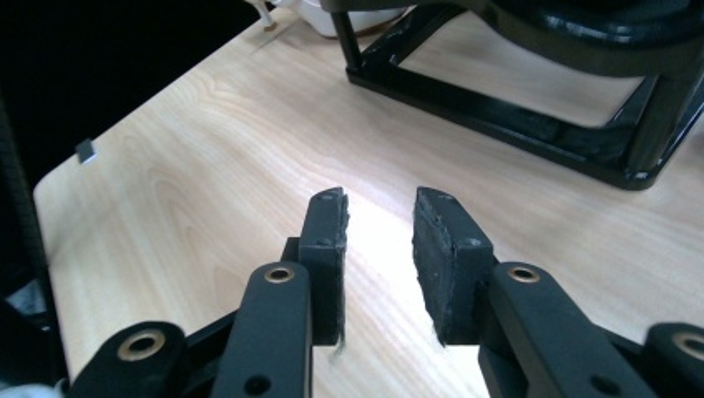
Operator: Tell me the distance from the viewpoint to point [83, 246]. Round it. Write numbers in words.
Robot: Fourteen inches
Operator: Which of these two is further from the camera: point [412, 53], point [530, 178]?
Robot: Point [412, 53]
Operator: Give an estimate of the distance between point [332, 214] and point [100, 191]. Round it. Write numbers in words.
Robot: Sixteen inches
